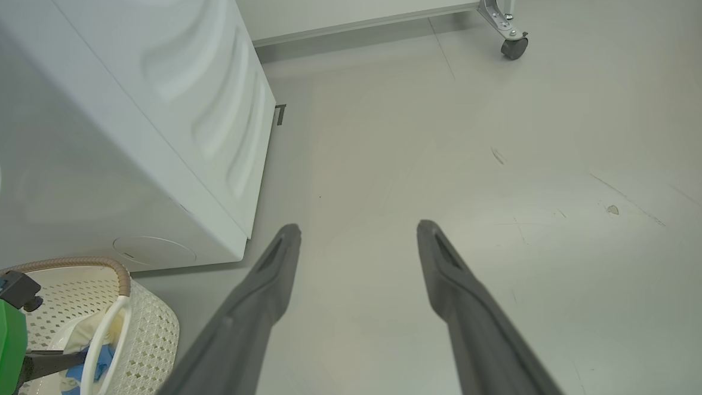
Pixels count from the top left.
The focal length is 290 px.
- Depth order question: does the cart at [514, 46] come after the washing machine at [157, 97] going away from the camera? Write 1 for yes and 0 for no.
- 1
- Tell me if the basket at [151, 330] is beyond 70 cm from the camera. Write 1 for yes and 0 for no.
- 0
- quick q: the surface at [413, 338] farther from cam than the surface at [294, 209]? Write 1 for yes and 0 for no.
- 0
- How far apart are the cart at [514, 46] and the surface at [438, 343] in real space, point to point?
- 69.3 cm
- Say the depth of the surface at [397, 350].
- 37.7 cm
